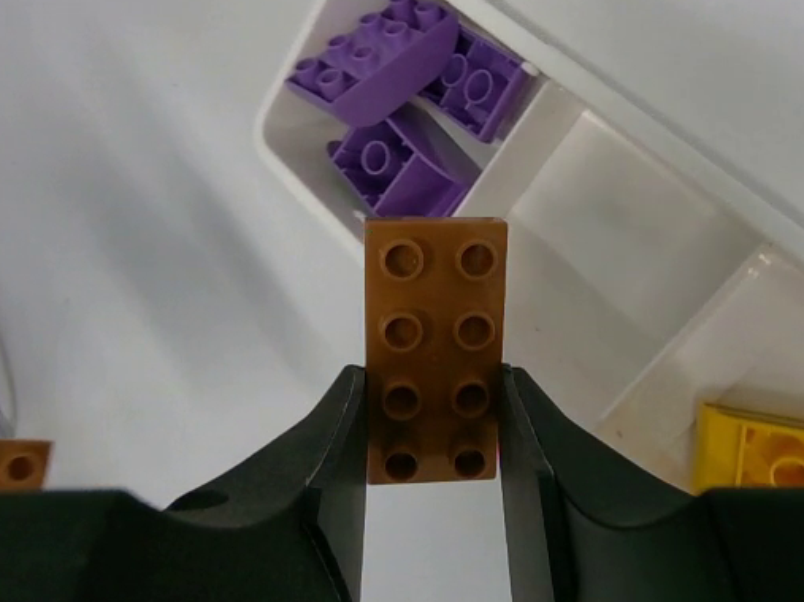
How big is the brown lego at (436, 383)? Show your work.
Actual span ≈ 6.1 cm
Endpoints: (436, 219), (436, 480)
Span in the image = 480 - 219 = 261 px
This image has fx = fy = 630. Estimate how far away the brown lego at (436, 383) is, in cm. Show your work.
Distance = focal length * actual span / span in the image = 630 * 6.1 / 261 = 14.7 cm
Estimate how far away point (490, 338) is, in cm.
14.0
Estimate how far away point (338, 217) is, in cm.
23.5
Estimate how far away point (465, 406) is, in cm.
14.5
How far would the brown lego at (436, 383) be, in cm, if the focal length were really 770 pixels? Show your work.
Distance = focal length * actual span / span in the image = 770 * 6.1 / 261 = 18.0 cm
